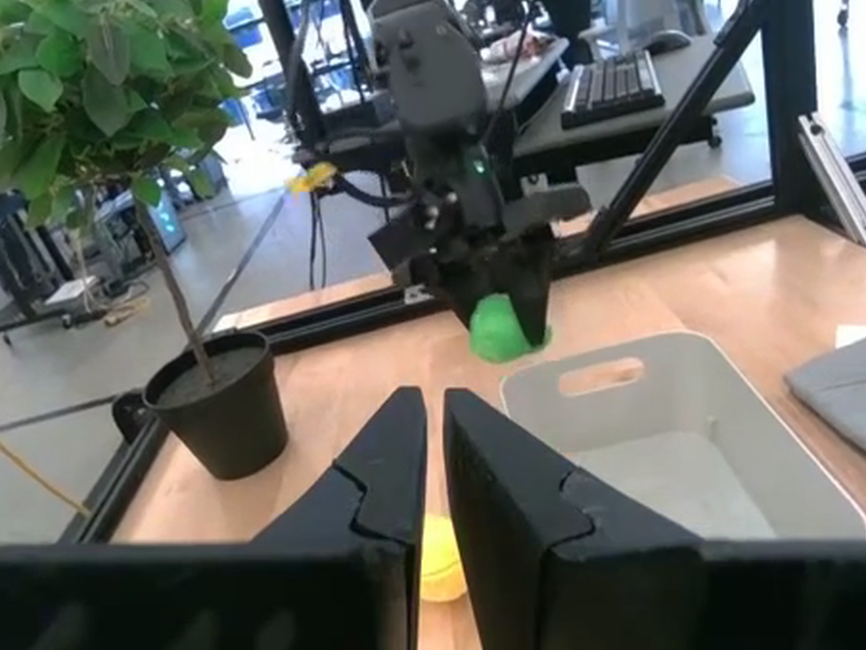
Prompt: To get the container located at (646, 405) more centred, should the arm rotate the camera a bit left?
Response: no

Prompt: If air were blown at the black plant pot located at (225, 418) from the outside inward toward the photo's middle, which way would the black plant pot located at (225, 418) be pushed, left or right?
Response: right

